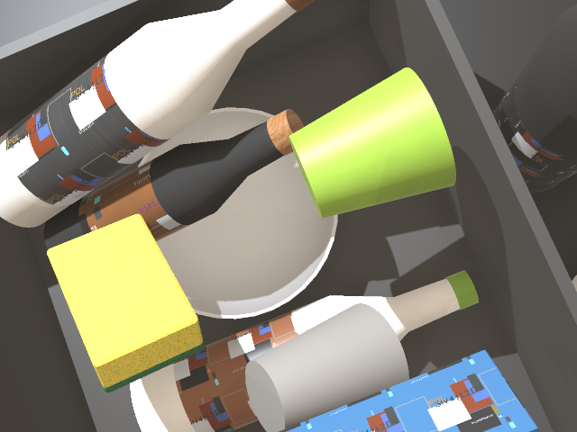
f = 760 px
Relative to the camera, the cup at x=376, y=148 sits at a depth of 49.6 cm.
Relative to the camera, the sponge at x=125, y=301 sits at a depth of 52.3 cm.
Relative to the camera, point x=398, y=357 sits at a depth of 54.9 cm.
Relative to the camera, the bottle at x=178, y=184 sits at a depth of 57.0 cm.
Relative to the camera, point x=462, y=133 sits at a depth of 55.9 cm.
